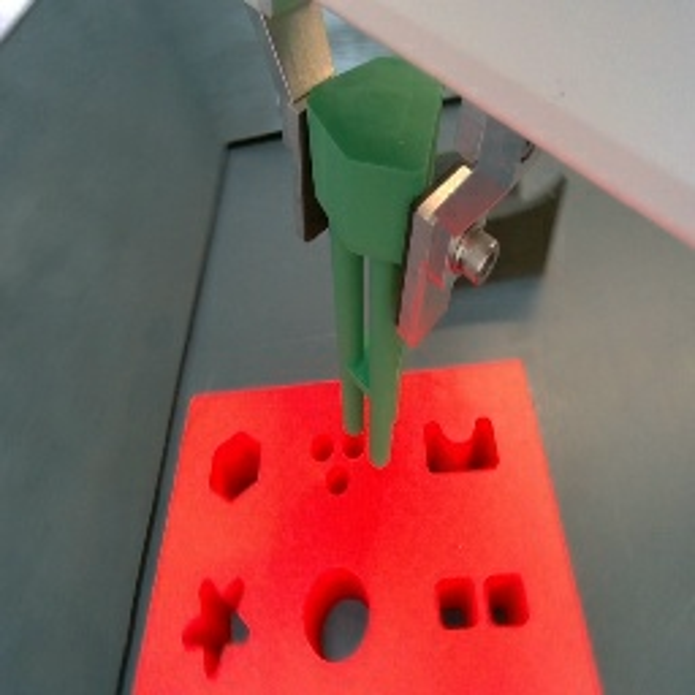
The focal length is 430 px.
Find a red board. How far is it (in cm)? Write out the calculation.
Position in the image: (457, 555)
Endpoints: (166, 528), (560, 528)
Apparent size = 560 − 166 = 394 px
Physical size ≈ 22.8 cm
Distance from the camera = focal length × physical size / apparent size = 430 × 22.8 / 394 = 24.9 cm
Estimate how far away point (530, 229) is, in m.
0.34
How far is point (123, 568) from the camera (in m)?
0.29
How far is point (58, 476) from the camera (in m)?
0.28
